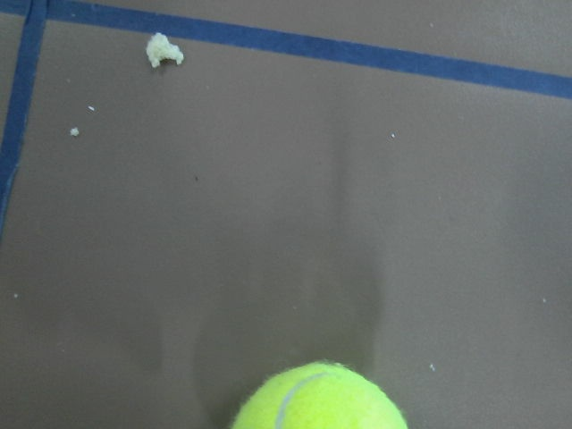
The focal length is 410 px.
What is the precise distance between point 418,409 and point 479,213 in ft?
0.301

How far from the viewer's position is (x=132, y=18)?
0.189 meters

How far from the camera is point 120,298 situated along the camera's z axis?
7.35 inches

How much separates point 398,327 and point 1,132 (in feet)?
0.657

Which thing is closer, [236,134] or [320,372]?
[320,372]

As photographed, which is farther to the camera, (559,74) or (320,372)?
(559,74)

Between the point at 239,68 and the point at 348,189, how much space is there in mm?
74

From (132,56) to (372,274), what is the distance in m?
0.147

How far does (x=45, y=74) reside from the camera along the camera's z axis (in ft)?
0.621

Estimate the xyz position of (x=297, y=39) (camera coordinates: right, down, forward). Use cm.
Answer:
(0.5, -8.0, 18.8)

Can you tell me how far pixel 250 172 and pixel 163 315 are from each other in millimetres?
75

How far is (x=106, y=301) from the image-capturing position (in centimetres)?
18.7

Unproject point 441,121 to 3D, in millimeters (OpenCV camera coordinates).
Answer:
(70, -43, 186)

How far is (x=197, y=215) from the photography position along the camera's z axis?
0.187 metres

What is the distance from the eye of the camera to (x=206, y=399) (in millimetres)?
185

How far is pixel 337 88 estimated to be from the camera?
0.614ft

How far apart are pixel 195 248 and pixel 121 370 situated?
0.064m

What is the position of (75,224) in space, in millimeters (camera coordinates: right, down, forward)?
(-95, 4, 188)

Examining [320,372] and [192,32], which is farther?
[192,32]

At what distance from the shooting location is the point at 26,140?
189 millimetres

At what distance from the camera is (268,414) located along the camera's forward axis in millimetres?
141
